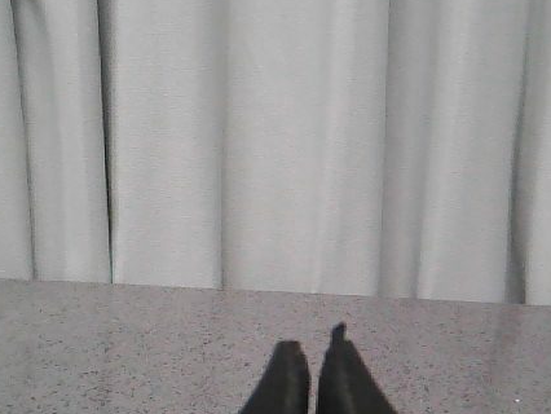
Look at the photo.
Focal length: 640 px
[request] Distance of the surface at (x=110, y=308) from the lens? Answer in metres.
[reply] 0.57 m
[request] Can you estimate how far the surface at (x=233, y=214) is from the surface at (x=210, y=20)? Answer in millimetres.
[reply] 191 mm
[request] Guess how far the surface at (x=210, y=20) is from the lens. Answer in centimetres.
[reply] 59 cm
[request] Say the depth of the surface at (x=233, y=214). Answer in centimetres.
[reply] 66 cm
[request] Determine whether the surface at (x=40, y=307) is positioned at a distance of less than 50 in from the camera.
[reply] yes
